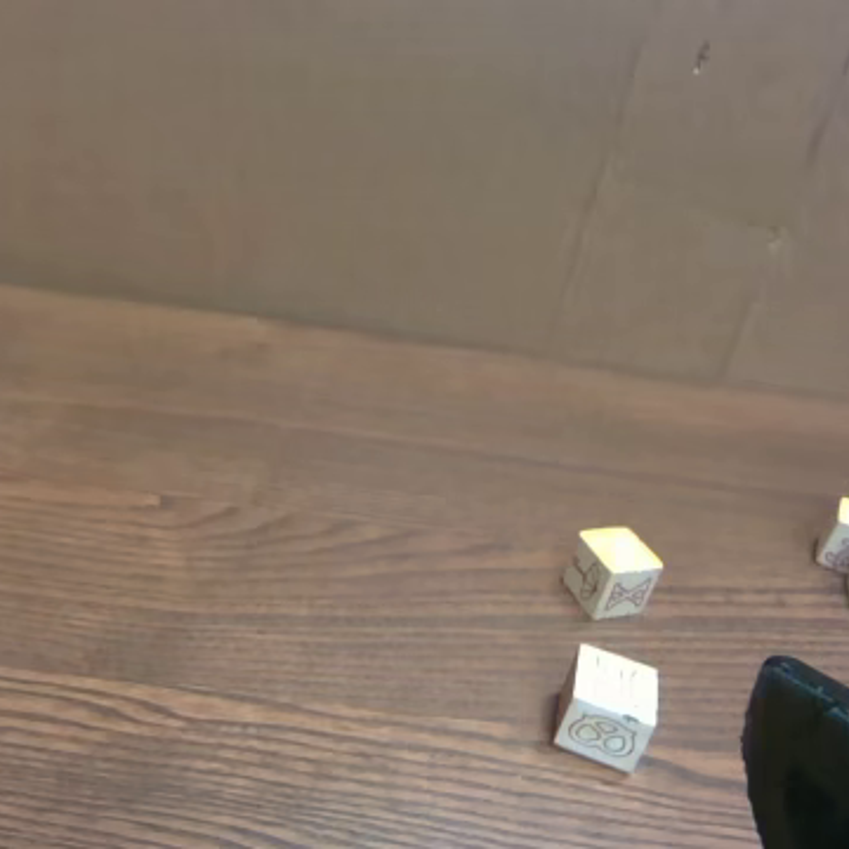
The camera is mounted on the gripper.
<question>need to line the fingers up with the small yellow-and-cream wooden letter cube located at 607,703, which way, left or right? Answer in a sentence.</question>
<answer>To grasp the small yellow-and-cream wooden letter cube located at 607,703, the jaws have to slide right.</answer>
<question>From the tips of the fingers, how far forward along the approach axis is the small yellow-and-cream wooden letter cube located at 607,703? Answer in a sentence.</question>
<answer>In the pointing direction, the distance still to close between the jaws and the small yellow-and-cream wooden letter cube located at 607,703 is 13.6 centimetres.</answer>
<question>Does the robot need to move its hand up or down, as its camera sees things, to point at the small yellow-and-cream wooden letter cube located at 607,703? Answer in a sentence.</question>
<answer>The gripper, to aim squarely at the small yellow-and-cream wooden letter cube located at 607,703, must move in the image down.</answer>
